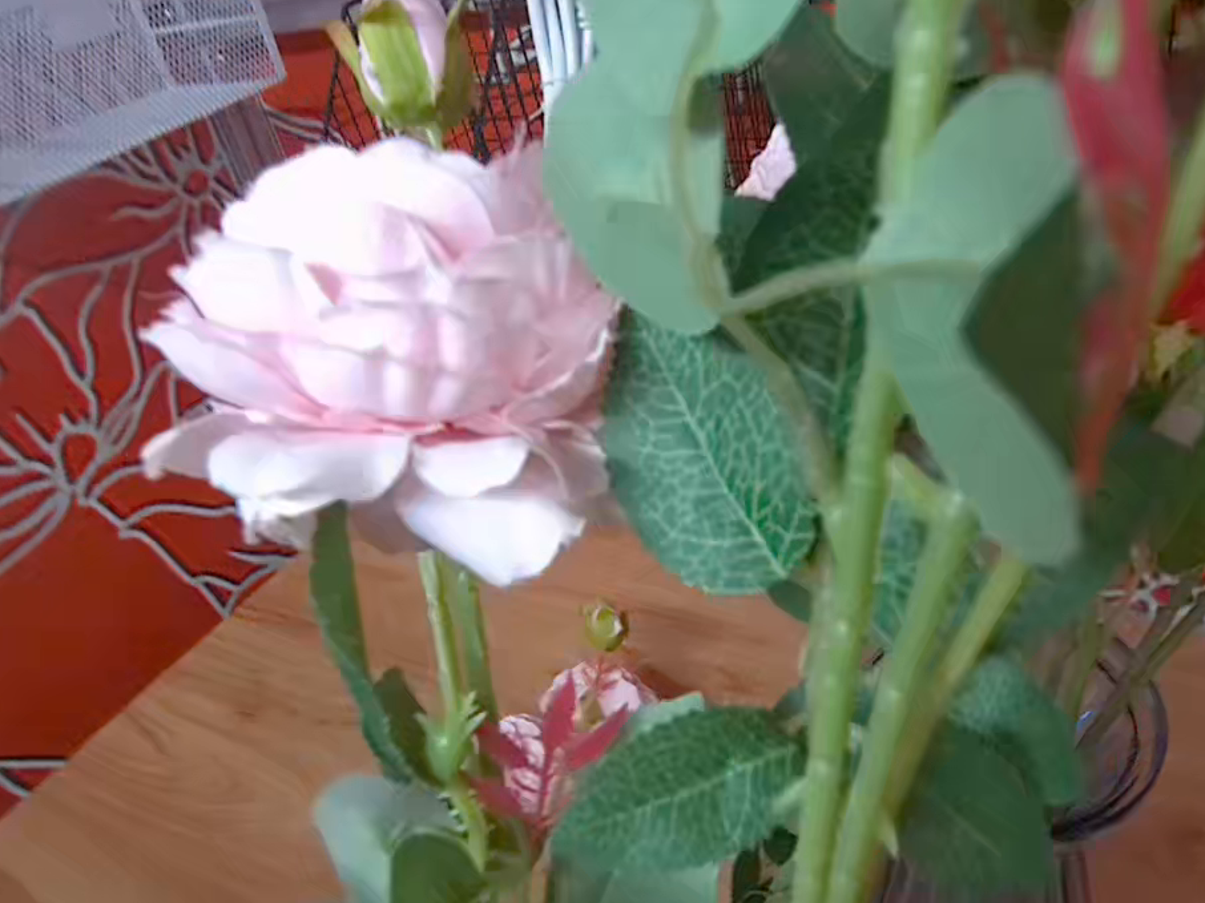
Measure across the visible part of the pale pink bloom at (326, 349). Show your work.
Real span ≈ 6.0 cm
Edge pixels: (142, 334), (605, 372)
Span in pixels = √((605 − 142)² + (372 − 334)²) = 465 px
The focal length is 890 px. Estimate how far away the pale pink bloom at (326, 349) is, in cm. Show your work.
Distance = focal length × real span ÷ span in pixels = 890 × 6.0 ÷ 465 = 11.5 cm
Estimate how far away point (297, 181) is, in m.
0.119
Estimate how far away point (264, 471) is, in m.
0.111
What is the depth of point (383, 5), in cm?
19.6
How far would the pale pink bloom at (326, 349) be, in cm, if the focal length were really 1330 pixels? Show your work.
Distance = focal length × real span ÷ span in pixels = 1330 × 6.0 ÷ 465 = 17.2 cm
